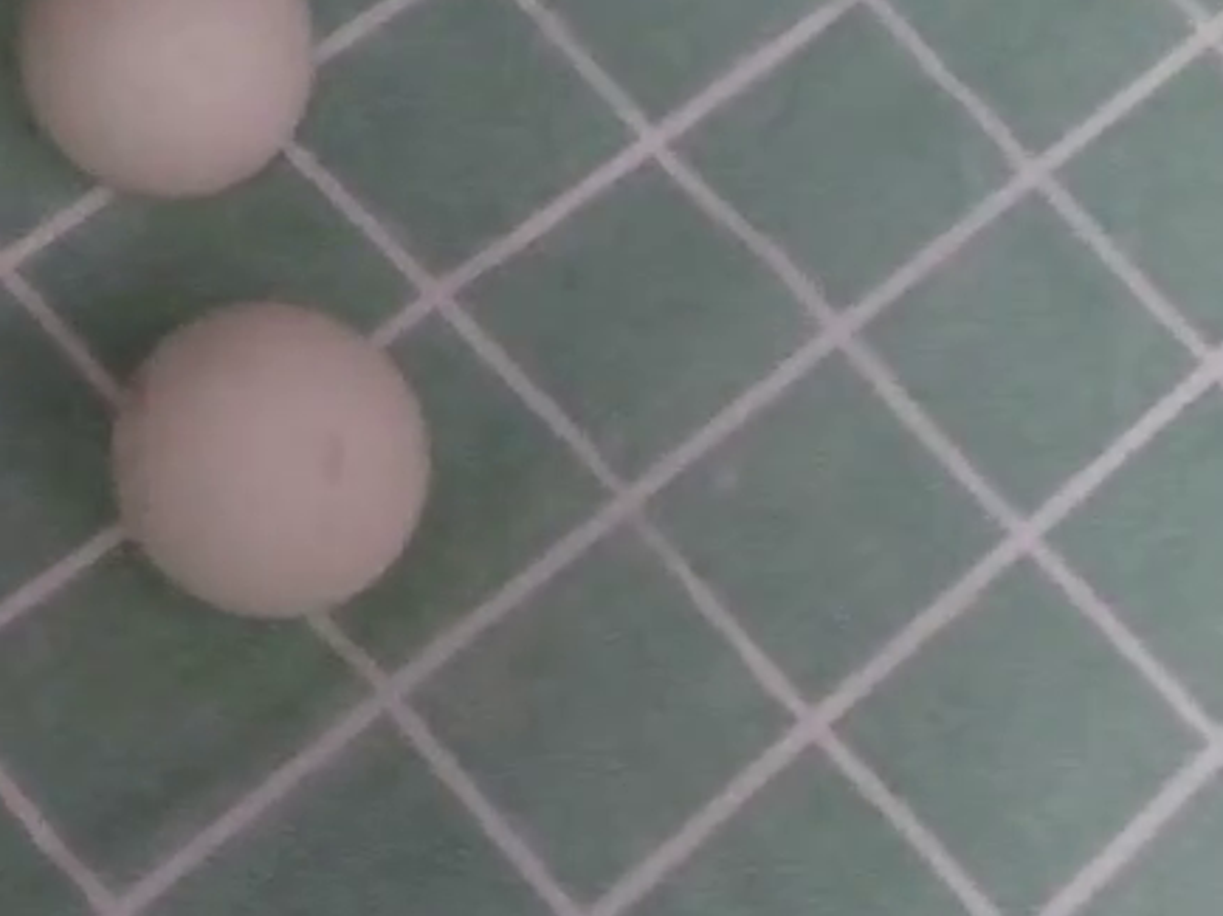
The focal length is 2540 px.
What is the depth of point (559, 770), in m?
0.329
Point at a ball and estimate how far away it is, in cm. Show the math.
Pixel: (266, 435)
Opposite edges: (128, 390), (413, 532)
Apparent size = sqrt((413 - 128)**2 + (532 - 390)**2) = 318 px
Actual size ~ 3.8 cm
Distance = focal length * actual size / apparent size = 2540 * 3.8 / 318 = 30.4 cm
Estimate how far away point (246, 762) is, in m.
0.319
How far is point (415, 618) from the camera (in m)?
0.333
